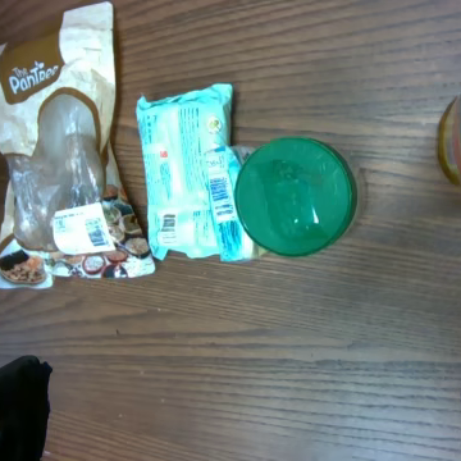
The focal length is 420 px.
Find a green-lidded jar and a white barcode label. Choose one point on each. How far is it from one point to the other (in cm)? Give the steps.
Green-lidded jar: at (297, 190), depth ~ 22.4 cm
White barcode label: at (81, 226), depth ~ 32.8 cm
Offset in the image plane ~ 16.5 cm
Depth offset = 32.8 - 22.4 = 10.4 cm
Straight-line distance = sqrt(offset in the image plane**2 + depth offset**2) = sqrt(16.5**2 + 10.4**2) = 19.5 cm
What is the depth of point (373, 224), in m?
0.29
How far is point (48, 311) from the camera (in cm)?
39.6
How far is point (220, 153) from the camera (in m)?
0.27
